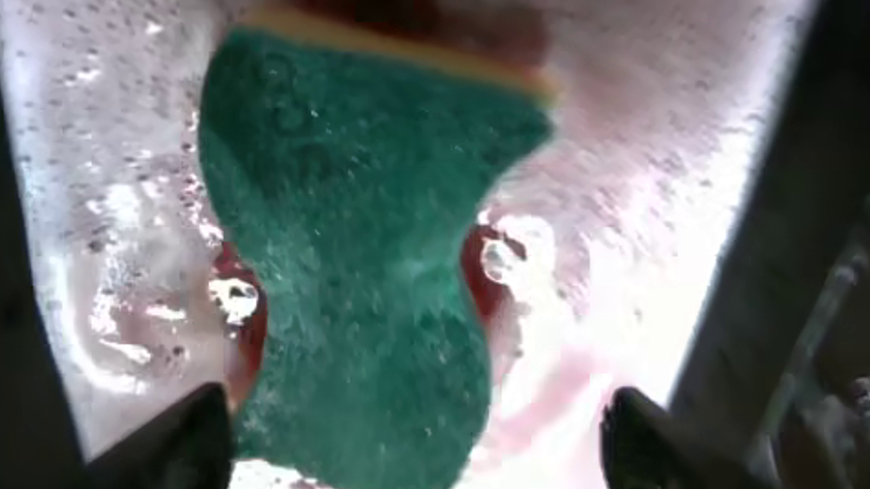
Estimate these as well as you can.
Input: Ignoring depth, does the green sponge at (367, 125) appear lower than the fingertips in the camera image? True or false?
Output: False
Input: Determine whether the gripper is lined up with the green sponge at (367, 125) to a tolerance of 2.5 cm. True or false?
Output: False
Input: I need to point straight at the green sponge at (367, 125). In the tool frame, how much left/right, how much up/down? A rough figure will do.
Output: 1 cm to the left and 4 cm up
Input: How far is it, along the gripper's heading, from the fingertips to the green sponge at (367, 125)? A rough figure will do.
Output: ~4 cm
